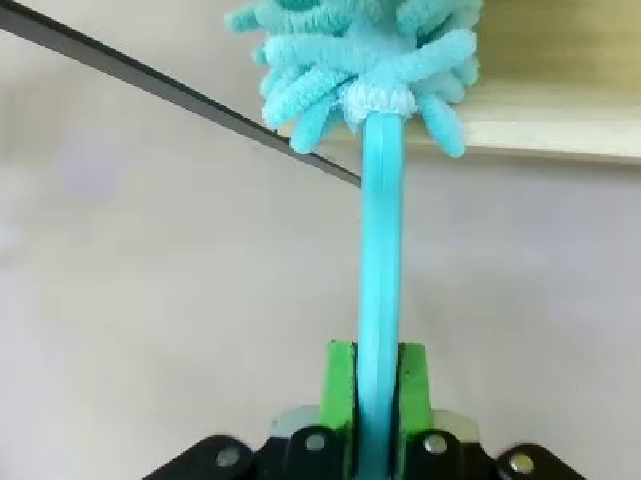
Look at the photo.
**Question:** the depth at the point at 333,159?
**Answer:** The camera is 0.375 metres from the point at 333,159.

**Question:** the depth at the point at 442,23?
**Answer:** The camera is 0.129 metres from the point at 442,23.

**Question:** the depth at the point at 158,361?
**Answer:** The camera is 0.444 metres from the point at 158,361.

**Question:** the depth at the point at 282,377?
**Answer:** The camera is 0.399 metres from the point at 282,377.

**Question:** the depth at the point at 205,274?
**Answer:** The camera is 0.424 metres from the point at 205,274.

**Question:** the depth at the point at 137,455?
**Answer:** The camera is 0.457 metres from the point at 137,455.

